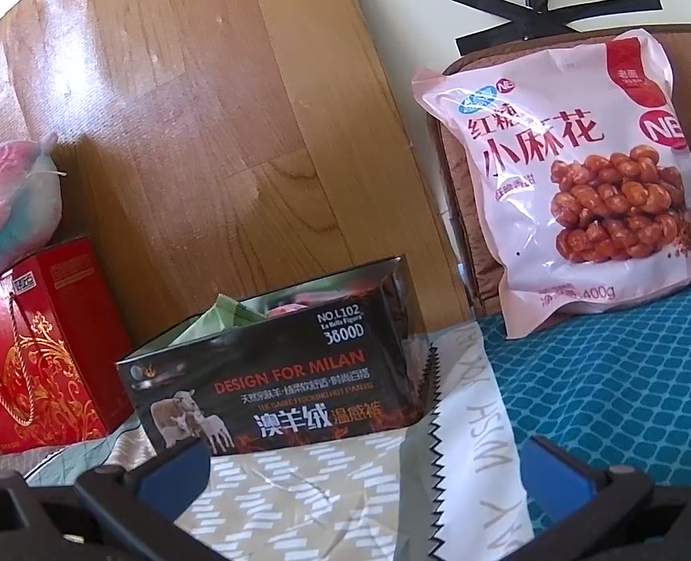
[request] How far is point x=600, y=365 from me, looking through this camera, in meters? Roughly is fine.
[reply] 0.21 m
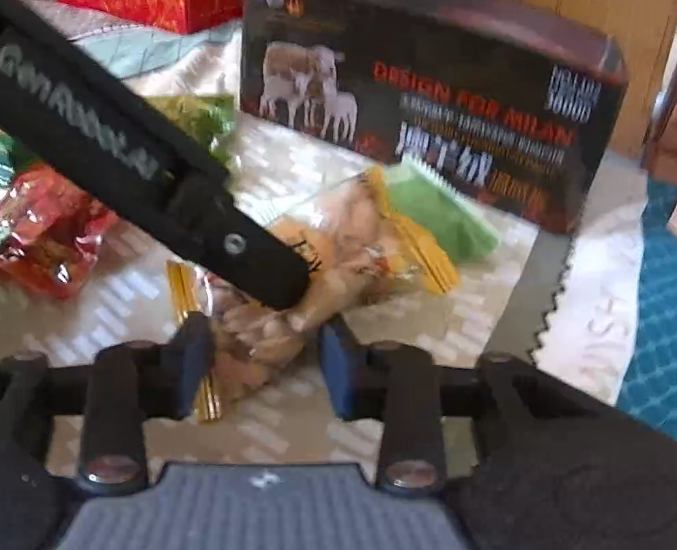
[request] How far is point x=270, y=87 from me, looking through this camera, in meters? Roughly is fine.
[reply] 0.25 m
